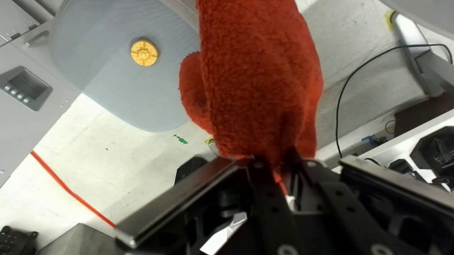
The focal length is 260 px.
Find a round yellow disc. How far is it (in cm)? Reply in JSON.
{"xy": [144, 50], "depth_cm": 72.6}
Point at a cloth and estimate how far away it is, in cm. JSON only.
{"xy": [251, 80], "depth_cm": 13.8}
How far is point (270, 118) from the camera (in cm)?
13.9
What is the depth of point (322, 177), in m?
0.117
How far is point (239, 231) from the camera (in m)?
0.093
